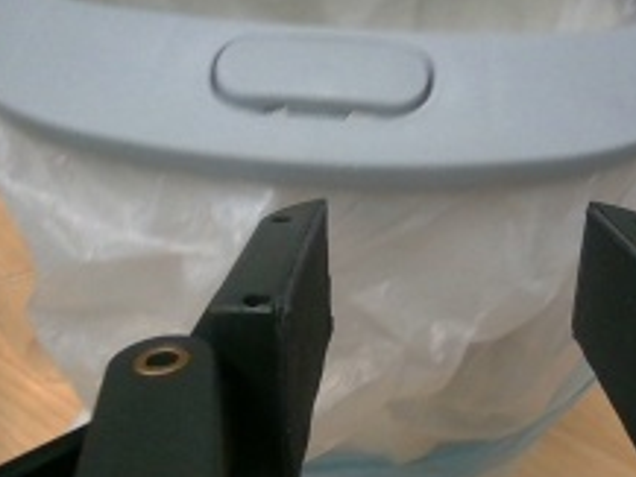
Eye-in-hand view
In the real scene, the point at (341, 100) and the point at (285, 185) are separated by 1.8 centimeters, point to point.
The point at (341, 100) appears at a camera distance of 11.5 centimeters.
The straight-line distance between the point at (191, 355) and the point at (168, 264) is 6.2 centimeters.
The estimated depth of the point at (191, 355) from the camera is 7.2 centimeters.
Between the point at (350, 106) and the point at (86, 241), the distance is 6.0 centimeters.
